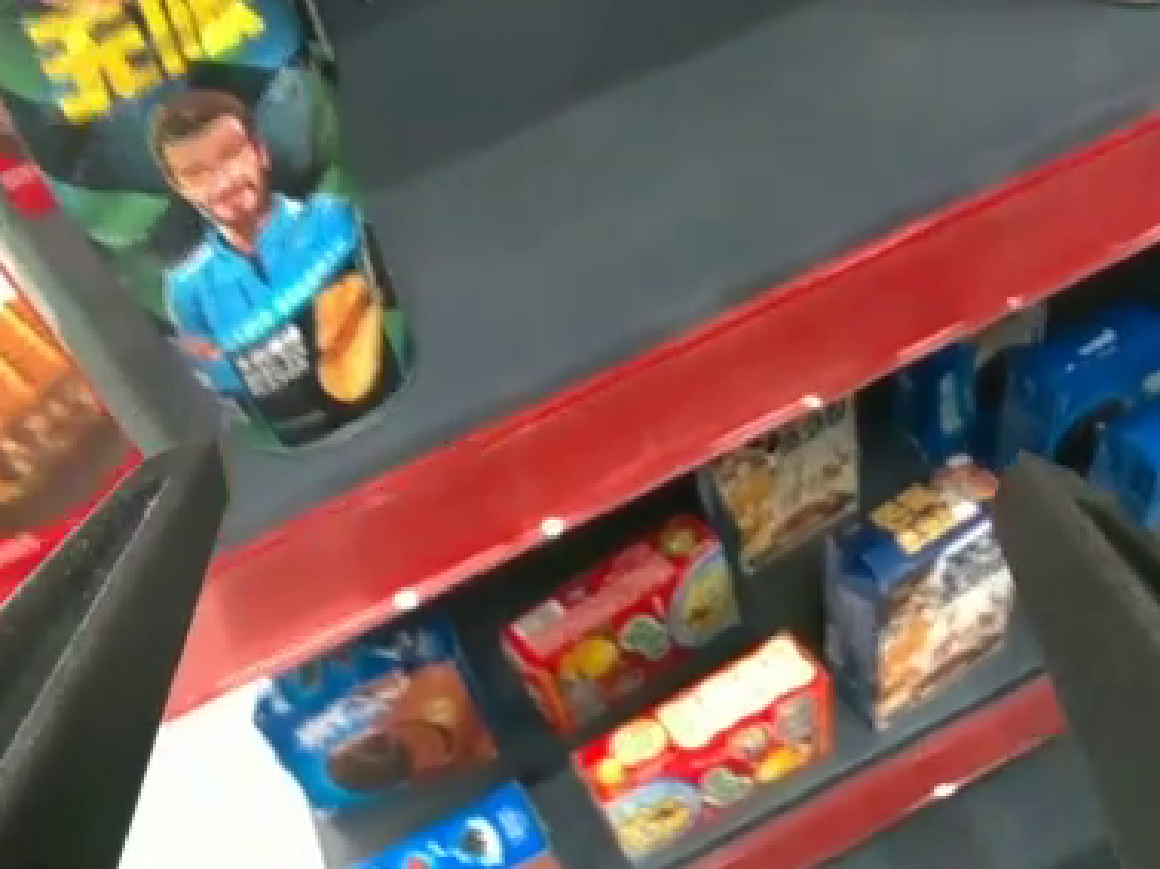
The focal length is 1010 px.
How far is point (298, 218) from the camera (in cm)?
26.5
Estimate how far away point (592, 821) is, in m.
0.633
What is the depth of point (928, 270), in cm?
31.7
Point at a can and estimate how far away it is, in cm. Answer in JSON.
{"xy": [151, 68], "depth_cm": 22.3}
